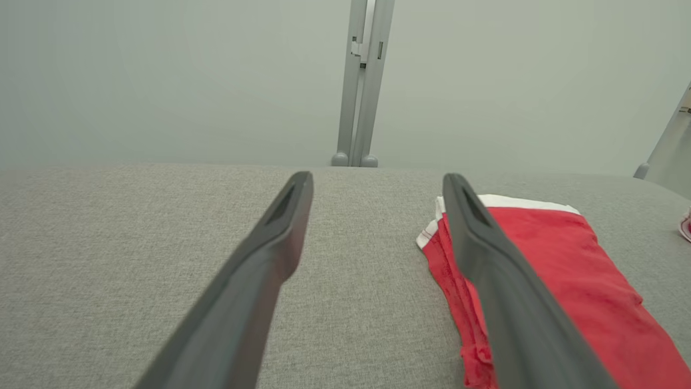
**Question:** Pick the nearer of pixel (656, 376) and pixel (489, 90).
**Answer:** Should be pixel (656, 376).

**Question:** Which one is farther, camera-wise: pixel (586, 30) or pixel (76, 170)?
**Answer:** Pixel (586, 30) sits farther back.

**Question:** Compute the depth of pixel (391, 378) in camera coordinates.
**Answer:** The depth is 20.9 centimeters.

**Question:** nearer the camera? pixel (520, 299) or pixel (265, 176)
**Answer:** Pixel (520, 299), by the look of it.

